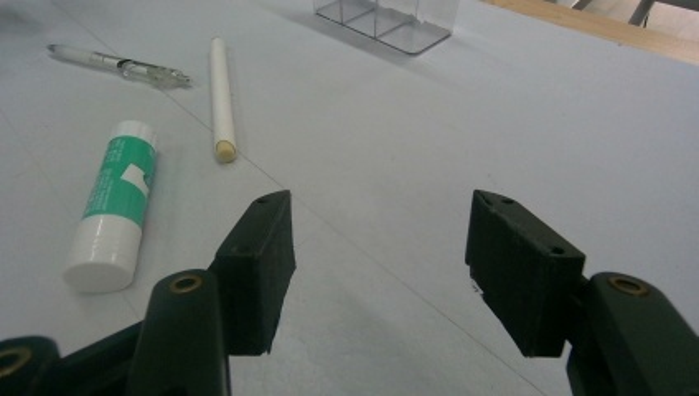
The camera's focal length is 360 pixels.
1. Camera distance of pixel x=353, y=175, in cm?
approximately 20.8 cm
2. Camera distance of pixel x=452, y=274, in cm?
approximately 16.6 cm
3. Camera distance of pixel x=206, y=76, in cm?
approximately 28.1 cm
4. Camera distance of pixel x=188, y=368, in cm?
approximately 4.9 cm
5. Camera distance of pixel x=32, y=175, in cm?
approximately 21.3 cm
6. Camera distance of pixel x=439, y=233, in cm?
approximately 18.1 cm
